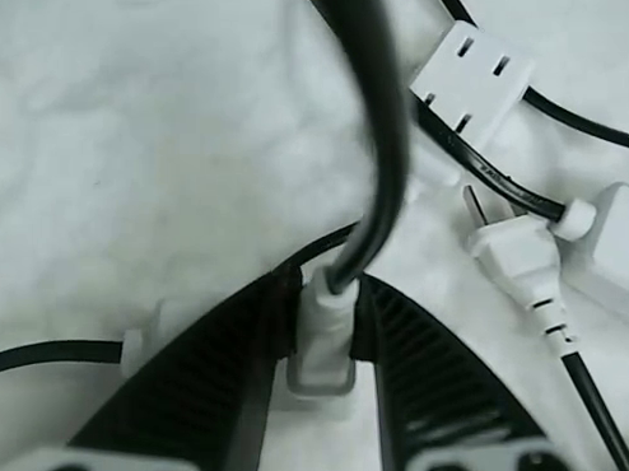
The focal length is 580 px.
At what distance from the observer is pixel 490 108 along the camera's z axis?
166mm

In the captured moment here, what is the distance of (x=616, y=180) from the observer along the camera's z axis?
0.175 metres

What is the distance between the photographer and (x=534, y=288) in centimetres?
15.2

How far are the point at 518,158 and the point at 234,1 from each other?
117 mm

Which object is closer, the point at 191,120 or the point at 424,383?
the point at 424,383

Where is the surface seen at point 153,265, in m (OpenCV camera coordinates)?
(-0.048, 0.009, 0.174)

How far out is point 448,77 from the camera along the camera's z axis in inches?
6.71

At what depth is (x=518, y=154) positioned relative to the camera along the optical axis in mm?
178

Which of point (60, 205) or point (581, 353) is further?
point (60, 205)

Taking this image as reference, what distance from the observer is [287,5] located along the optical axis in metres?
0.209

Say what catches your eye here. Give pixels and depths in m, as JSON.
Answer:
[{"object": "loose white plug", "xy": [515, 248], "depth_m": 0.155}, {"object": "white socket block", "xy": [475, 77], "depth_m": 0.169}, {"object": "white two-prong plug", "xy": [321, 323], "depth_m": 0.125}]

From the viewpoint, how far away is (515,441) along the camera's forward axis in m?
0.083

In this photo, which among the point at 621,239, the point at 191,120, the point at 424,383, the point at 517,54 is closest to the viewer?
the point at 424,383

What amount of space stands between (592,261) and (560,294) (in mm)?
13

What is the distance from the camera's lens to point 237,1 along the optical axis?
211mm

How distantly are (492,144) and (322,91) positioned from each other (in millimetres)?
59

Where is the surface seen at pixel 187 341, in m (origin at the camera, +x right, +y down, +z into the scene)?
(-0.024, 0.020, 0.111)

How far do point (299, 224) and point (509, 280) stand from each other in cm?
6.3
